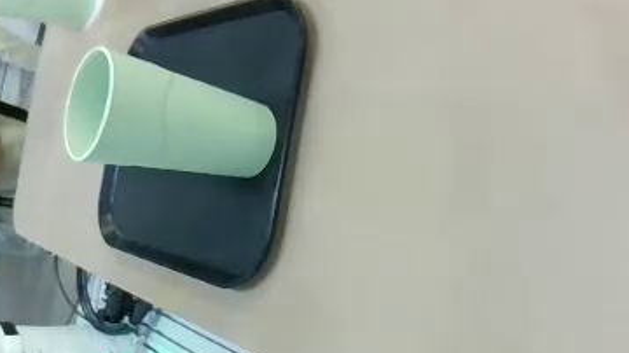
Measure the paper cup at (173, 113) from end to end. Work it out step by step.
Physical size ≈ 17.3 cm
Opposite edges: (66, 101), (274, 126)
Size in pixels = √((274 - 66)² + (126 - 101)²) = 209 px
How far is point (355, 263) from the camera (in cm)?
45.2
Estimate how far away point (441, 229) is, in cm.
39.5
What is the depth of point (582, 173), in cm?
32.2
